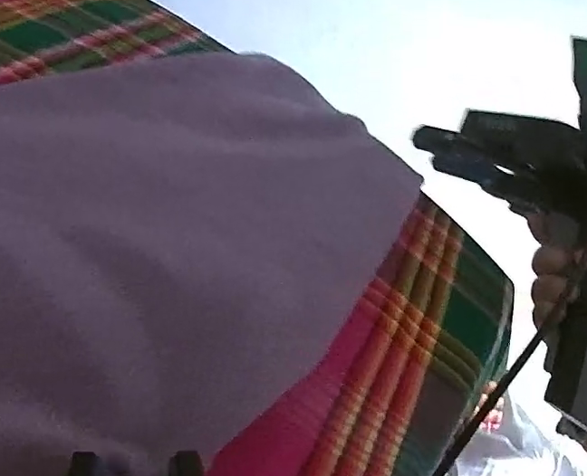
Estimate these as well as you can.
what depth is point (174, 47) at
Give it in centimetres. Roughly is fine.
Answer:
33
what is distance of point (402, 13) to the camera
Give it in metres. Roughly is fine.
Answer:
1.16
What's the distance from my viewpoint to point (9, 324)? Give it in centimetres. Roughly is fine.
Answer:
13
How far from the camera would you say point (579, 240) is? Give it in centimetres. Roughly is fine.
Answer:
29
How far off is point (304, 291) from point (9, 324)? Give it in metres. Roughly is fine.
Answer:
0.11
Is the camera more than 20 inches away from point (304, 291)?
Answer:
no
